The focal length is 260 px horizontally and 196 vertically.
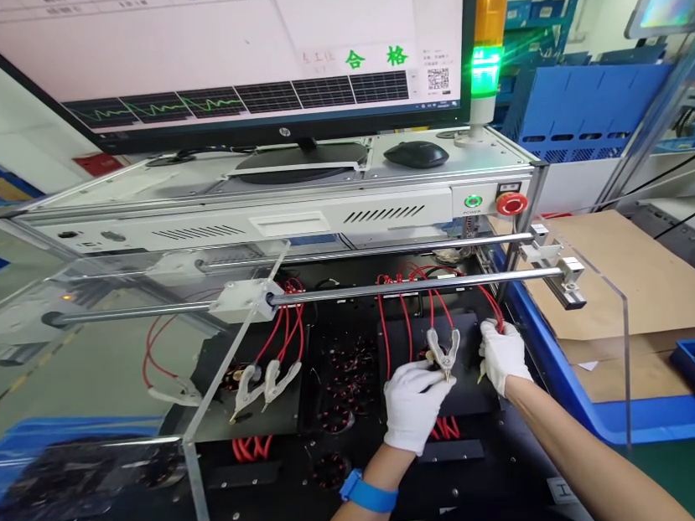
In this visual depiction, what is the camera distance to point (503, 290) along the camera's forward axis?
0.516 meters

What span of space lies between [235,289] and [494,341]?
34.0 centimetres

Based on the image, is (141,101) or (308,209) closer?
(308,209)

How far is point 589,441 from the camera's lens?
21.6 centimetres

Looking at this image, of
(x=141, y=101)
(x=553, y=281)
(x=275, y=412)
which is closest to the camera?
(x=553, y=281)

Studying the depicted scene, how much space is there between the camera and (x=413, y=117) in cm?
34.9

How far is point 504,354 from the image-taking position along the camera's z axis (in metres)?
0.309

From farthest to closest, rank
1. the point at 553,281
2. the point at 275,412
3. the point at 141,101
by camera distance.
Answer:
the point at 275,412 → the point at 141,101 → the point at 553,281

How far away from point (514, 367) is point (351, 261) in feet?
2.002

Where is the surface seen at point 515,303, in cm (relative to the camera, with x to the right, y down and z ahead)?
(35.9, 12.4, 49.5)

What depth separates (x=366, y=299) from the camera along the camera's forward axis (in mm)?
674

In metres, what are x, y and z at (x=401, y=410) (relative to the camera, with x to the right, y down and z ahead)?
(0.065, 0.240, 0.309)

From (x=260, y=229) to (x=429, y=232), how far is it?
2.166ft

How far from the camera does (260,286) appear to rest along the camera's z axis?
345 millimetres

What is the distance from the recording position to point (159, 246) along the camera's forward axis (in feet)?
1.489

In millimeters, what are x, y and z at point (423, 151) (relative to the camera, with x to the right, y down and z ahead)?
(99, -190, 333)

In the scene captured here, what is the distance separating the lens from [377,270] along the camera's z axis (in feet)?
2.595

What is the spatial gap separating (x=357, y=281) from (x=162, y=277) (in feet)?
1.427

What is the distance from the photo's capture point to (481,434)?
365mm

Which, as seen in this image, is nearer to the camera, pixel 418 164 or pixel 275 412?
pixel 418 164

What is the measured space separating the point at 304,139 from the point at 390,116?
0.157 metres

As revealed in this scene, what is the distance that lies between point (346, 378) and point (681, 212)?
1.032 metres
